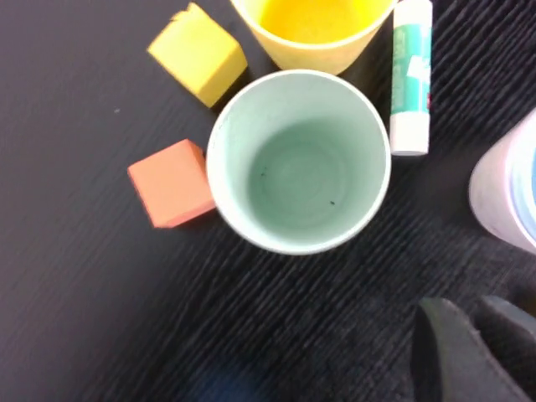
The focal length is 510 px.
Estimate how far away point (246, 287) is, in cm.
31.0
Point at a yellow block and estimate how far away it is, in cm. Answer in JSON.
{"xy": [198, 52], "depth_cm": 27.2}
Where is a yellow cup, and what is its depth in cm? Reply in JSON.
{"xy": [314, 28], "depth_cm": 29.7}
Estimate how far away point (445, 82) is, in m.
0.302
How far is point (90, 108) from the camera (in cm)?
33.0
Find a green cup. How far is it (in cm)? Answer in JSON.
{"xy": [299, 172], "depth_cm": 28.3}
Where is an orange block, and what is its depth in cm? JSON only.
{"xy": [172, 183], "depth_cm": 27.1}
